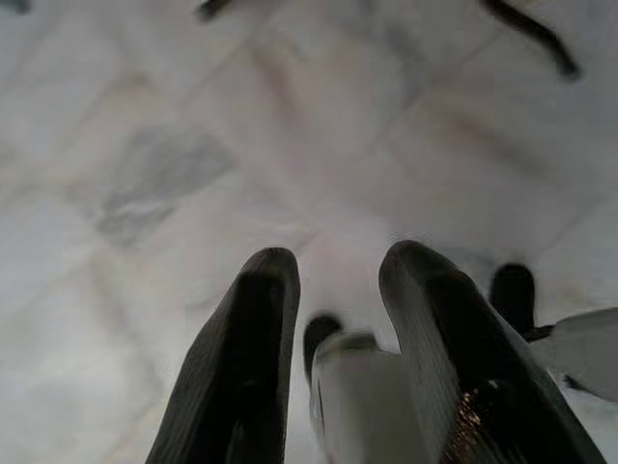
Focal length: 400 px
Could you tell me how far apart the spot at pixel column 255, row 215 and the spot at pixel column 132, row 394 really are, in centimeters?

36.0 centimeters

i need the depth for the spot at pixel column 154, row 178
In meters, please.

0.671 meters

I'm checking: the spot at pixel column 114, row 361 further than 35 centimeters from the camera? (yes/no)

yes

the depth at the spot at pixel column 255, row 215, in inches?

25.6 inches

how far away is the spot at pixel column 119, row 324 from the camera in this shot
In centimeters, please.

65.3 centimeters

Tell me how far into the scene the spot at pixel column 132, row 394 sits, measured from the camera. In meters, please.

0.648 meters

